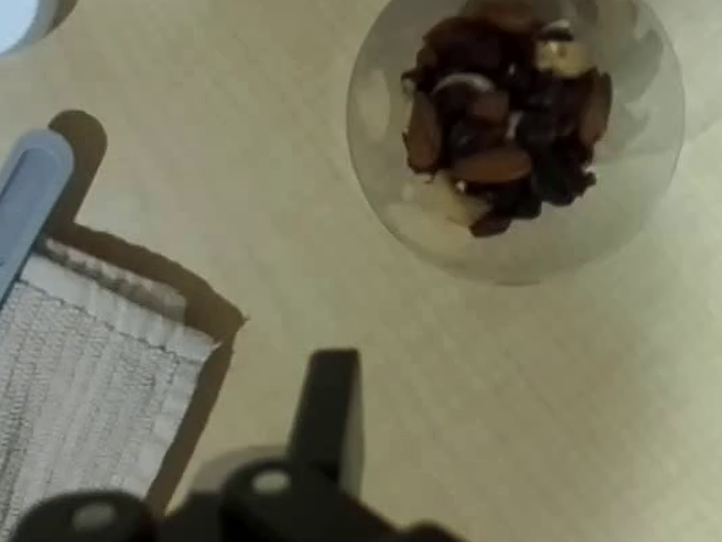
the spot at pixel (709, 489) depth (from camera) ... 35.8 centimeters
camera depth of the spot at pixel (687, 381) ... 34.8 centimeters
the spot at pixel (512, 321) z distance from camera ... 34.5 centimeters
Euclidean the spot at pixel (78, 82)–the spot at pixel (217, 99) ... 4.4 centimeters
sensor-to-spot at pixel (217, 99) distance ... 33.0 centimeters
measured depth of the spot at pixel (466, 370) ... 34.9 centimeters
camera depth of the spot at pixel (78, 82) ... 33.0 centimeters
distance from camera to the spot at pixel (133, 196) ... 33.8 centimeters
